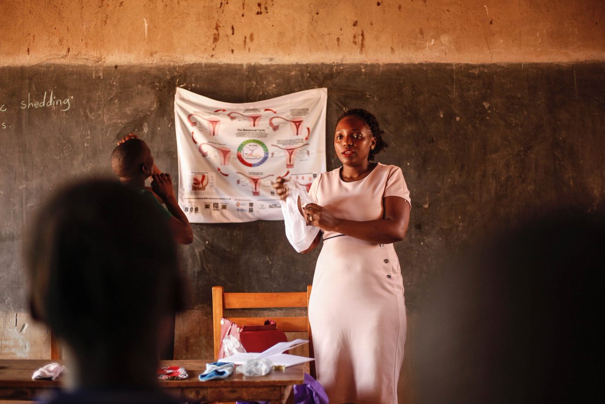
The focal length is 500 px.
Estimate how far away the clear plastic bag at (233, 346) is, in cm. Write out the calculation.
Endpoints: (222, 349), (245, 349)
Actual size ≈ 10.3 cm
Size in pixels = 245 - 222 = 23 px
Depth = focal length * actual size / size in pixels = 500 * 10.3 / 23 = 223.9 cm
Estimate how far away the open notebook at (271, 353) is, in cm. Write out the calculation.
Endpoints: (218, 361), (307, 340)
Actual size ≈ 32.8 cm
Size in pixels = sqrt((307 - 218)^2 + (361 - 340)^2) = 91 px
Depth = focal length * actual size / size in pixels = 500 * 32.8 / 91 = 180.2 cm
